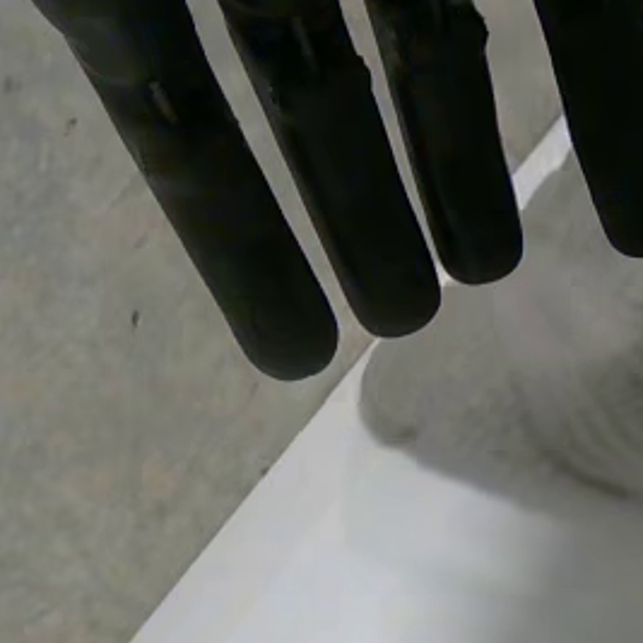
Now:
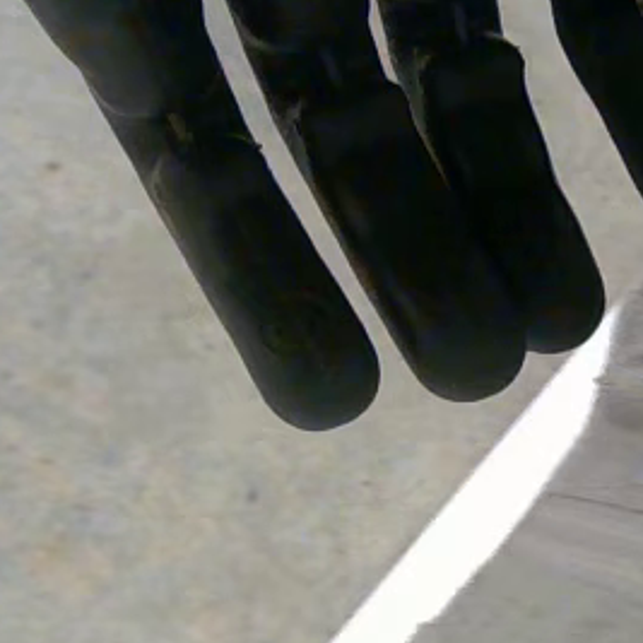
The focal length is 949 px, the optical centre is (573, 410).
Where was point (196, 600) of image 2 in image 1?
[65, 451]
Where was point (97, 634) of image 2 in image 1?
out of view
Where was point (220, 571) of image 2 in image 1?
[96, 414]
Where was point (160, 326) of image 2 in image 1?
[0, 95]
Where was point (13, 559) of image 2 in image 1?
out of view
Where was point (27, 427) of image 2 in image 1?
out of view
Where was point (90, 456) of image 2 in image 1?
out of view
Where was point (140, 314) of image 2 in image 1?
out of view
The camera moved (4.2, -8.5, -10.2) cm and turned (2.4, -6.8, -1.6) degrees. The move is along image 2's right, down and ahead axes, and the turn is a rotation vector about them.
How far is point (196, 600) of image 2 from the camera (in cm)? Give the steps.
Match in image 1: (65, 451)
Lens distortion: small
Without the rotation = (65, 451) rotated by (-2.4, 6.8, 1.6) degrees = (199, 476)
Disparity in y = 476 − 600 = -124 px
Pixels from centre = 476 − 410 = 66 px
Depth = (focal length × move down − pixels from centre × move ahead) ÷ disparity = (949 × (-8.5) − 66 × (-10.2)) ÷ (-124) = (-8066.5 − (-673.2)) ÷ (-124) = -7393.3 ÷ (-124) = 59.6 cm
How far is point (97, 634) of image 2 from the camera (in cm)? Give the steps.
Match in image 1: out of view, so can't triangulate
Estimated depth ≈ 56.6 cm
